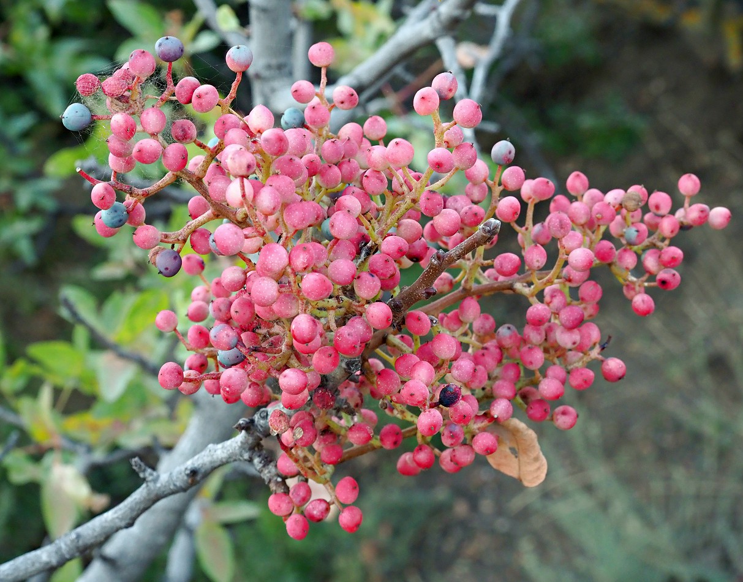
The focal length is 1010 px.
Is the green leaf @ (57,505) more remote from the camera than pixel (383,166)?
yes
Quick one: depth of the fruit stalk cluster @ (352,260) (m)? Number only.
0.222
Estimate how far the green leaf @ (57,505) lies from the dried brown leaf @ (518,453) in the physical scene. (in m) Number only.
0.244
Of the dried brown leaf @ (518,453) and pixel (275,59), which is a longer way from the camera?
pixel (275,59)
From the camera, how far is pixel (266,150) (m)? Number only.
0.204
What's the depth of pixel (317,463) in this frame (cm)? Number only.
23.0
